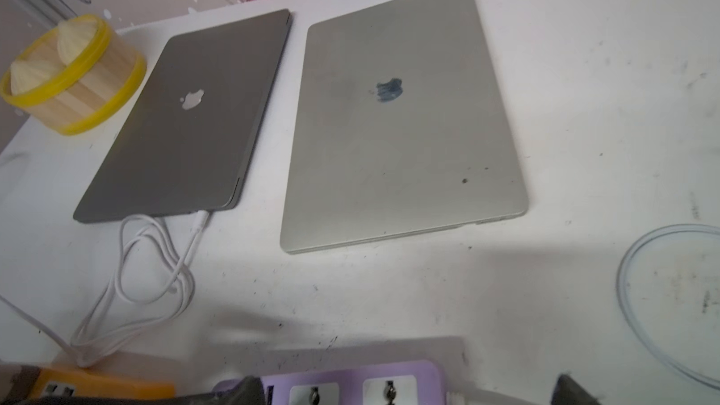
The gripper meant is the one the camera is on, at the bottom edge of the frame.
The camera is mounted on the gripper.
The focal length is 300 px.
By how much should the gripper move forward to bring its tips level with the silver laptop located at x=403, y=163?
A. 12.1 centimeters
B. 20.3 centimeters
B.
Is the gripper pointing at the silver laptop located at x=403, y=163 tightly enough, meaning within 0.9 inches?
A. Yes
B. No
A.
